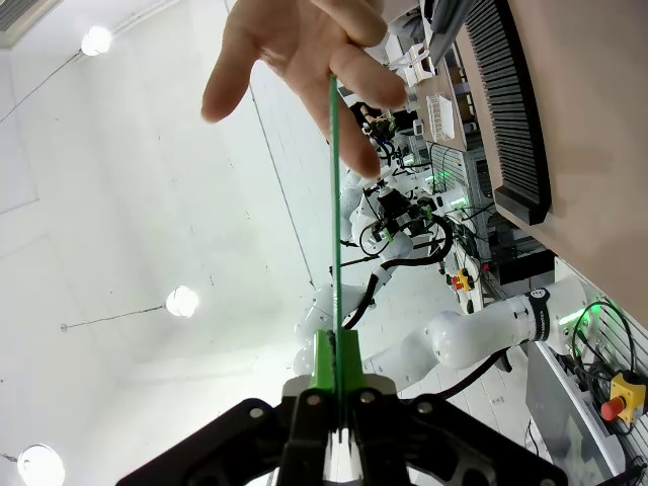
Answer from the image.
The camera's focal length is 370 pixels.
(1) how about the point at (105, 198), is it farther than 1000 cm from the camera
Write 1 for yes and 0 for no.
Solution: 0
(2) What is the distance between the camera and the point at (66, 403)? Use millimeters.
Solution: 3510 mm
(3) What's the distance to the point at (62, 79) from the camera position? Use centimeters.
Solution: 396 cm
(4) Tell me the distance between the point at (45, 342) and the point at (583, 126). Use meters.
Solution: 5.15 m
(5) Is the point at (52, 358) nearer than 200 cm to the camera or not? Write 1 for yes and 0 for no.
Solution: 0
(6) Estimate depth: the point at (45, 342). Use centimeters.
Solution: 349 cm
